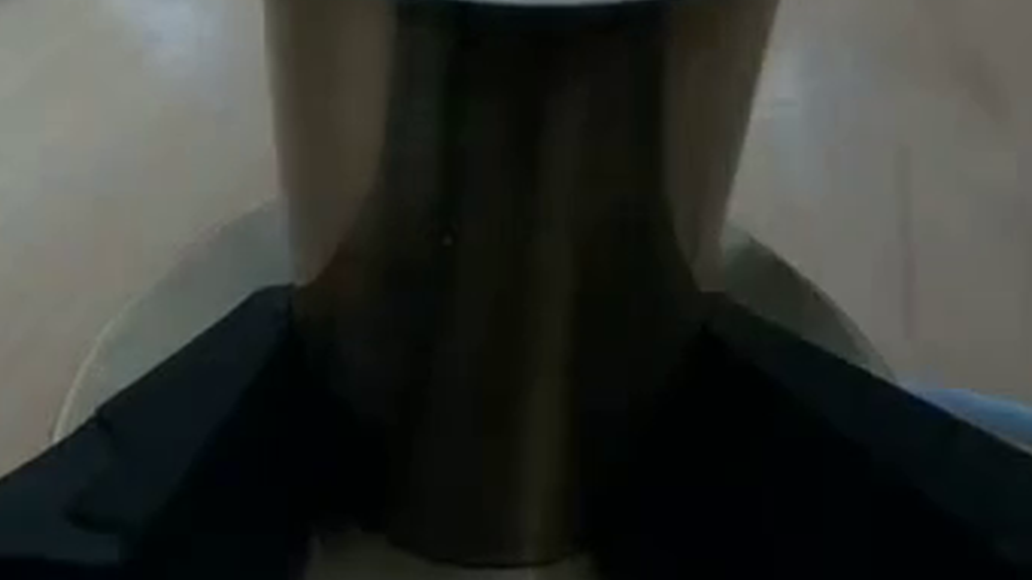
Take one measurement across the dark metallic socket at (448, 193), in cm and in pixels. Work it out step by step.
Physical span ≈ 3.6 cm
Edge pixels: (281, 168), (716, 234)
Span in pixels = √((716 − 281)² + (234 − 168)²) = 440 px
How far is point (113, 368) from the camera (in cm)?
10.8
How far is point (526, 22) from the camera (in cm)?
6.2
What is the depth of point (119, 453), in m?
0.07
